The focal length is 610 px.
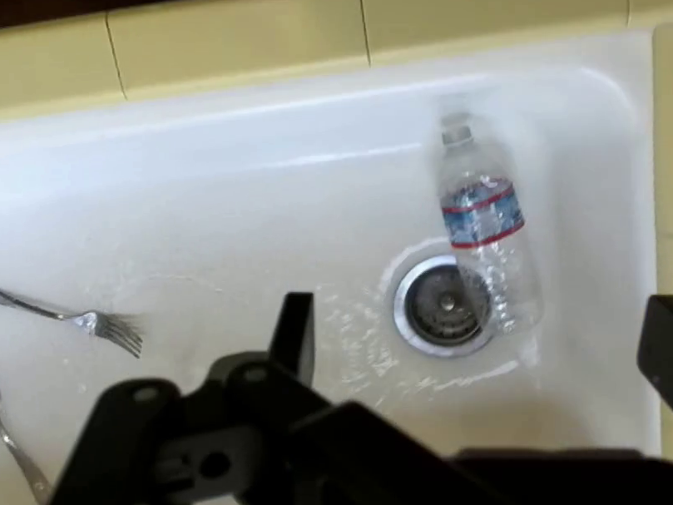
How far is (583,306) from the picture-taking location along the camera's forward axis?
55.7cm

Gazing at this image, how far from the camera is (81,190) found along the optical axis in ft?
1.948

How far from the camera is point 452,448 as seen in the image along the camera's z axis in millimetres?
652

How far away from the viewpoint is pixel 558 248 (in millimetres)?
564

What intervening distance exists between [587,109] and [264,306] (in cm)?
35.2

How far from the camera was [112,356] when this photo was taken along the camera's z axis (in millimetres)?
648

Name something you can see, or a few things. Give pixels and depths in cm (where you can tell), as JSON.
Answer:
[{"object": "clear bottle", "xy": [488, 223]}, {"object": "drain", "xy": [438, 306], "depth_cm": 60.9}, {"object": "white sink", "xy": [222, 198], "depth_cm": 58.9}]

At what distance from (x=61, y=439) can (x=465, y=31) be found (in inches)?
23.53

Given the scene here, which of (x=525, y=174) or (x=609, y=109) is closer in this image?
(x=609, y=109)

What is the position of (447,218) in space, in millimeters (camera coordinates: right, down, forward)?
(103, -32, 562)

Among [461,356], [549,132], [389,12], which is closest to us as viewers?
[389,12]

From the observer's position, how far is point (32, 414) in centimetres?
67.4

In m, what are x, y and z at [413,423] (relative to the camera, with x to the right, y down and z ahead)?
(0.083, 0.183, 0.648)

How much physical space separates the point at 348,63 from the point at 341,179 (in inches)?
7.91

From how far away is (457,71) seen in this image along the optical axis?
0.395m

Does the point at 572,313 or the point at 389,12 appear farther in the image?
the point at 572,313

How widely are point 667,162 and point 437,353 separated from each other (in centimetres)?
29.9

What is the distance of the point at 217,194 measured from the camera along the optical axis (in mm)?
588
